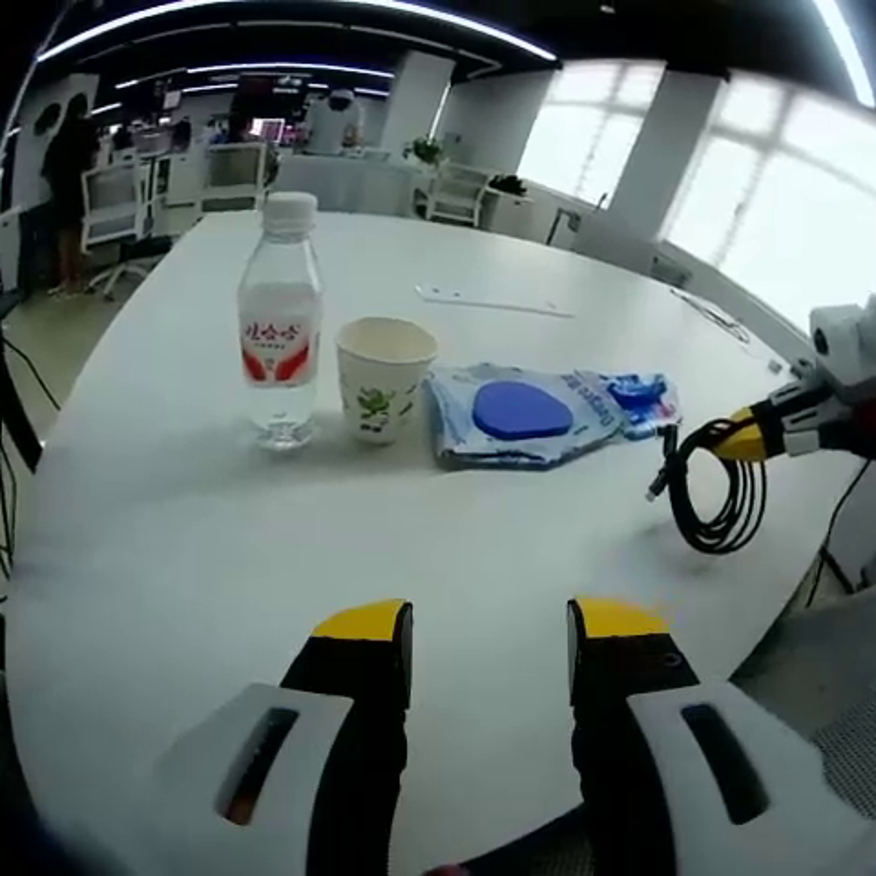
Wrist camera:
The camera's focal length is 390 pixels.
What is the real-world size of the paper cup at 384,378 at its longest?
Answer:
9.5 centimetres
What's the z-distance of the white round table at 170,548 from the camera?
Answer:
16.7 centimetres
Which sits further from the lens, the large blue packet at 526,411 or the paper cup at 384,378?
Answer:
the large blue packet
